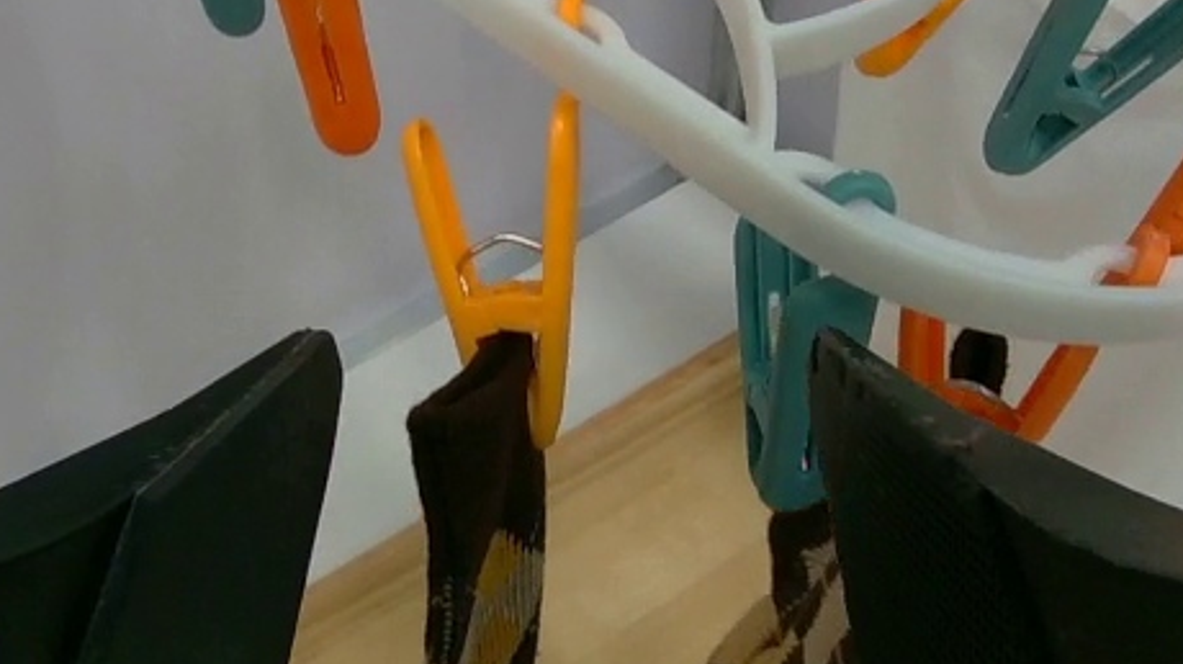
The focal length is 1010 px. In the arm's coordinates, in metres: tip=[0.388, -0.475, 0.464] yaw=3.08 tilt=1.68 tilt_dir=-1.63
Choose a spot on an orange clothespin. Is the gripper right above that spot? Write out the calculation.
Orange clothespin: at (533, 307)
Where the gripper would land: (565, 427)
Gap right in the picture ≈ -0.005 m
Gap up in the picture ≈ 0.013 m
Picture right, in the arm's axes = (cos(yaw), sin(yaw)) = (cos(3.08), sin(3.08)) = (-0.998, 0.062)
Picture up, in the arm's axes = (-sin(yaw), cos(yaw)) = (-0.062, -0.998)
Move = gap right × picture right + gap up × picture up = -0.005 × (-0.998, 0.062) + 0.013 × (-0.062, -0.998) = (0.004, -0.013) m
Goal = tip + move = (0.388, -0.475) + (0.004, -0.013) = (0.392, -0.488) m
Distance to move = √(0.004² + (-0.013)²) = 0.014 m
Lined up (within 0.02 m)? 0.014 < 0.02, so yes
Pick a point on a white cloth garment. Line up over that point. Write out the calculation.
White cloth garment: at (1163, 410)
Where the gripper would land: (565, 427)
Gap right in the picture ≈ 0.228 m
Gap up in the picture ≈ 0.138 m
Picture right, in the arm's axes = (cos(yaw), sin(yaw)) = (cos(3.08), sin(3.08)) = (-0.998, 0.062)
Picture up, in the arm's axes = (-sin(yaw), cos(yaw)) = (-0.062, -0.998)
Move = gap right × picture right + gap up × picture up = 0.228 × (-0.998, 0.062) + 0.138 × (-0.062, -0.998) = (-0.236, -0.124) m
Goal = tip + move = (0.388, -0.475) + (-0.236, -0.124) = (0.152, -0.599) m
Distance to move = √((-0.236)² + (-0.124)²) = 0.267 m
Lined up before moving (within 0.02 m)? 0.267 ≥ 0.02, so no
